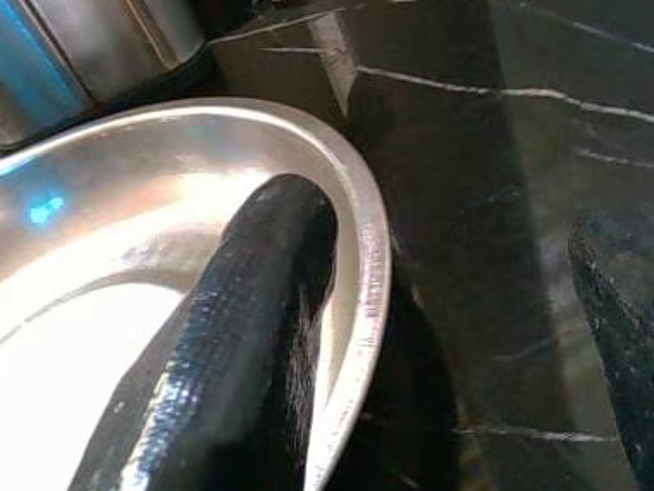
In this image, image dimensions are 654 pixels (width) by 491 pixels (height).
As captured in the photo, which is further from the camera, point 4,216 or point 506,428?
point 4,216

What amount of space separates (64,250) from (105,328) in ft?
0.133

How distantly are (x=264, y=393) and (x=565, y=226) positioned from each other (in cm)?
12.1

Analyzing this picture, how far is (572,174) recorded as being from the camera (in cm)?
17.6

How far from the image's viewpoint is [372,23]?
11.36 inches

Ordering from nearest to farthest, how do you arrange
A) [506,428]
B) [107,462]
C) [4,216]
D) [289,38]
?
[107,462] < [506,428] < [4,216] < [289,38]

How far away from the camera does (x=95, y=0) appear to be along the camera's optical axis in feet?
0.878

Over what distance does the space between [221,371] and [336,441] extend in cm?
5.4

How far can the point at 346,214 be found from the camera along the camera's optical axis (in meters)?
0.156

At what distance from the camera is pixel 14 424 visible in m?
0.185

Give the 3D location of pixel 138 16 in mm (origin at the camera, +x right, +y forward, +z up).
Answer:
(-77, 277, 94)

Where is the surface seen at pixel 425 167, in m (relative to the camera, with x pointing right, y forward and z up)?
(0.029, 0.200, 0.023)

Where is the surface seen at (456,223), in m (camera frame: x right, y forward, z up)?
(0.034, 0.178, 0.006)

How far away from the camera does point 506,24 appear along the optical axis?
9.60 inches

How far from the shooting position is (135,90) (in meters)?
0.293

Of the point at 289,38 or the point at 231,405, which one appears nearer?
the point at 231,405

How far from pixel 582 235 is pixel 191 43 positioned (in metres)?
0.239

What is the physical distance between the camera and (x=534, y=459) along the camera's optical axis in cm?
12.5

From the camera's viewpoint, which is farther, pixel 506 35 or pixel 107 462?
pixel 506 35

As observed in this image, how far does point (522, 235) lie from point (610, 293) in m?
0.087

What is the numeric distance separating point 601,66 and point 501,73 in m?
0.032

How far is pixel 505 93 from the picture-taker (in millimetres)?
212

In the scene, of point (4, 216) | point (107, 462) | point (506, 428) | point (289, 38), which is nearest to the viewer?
point (107, 462)
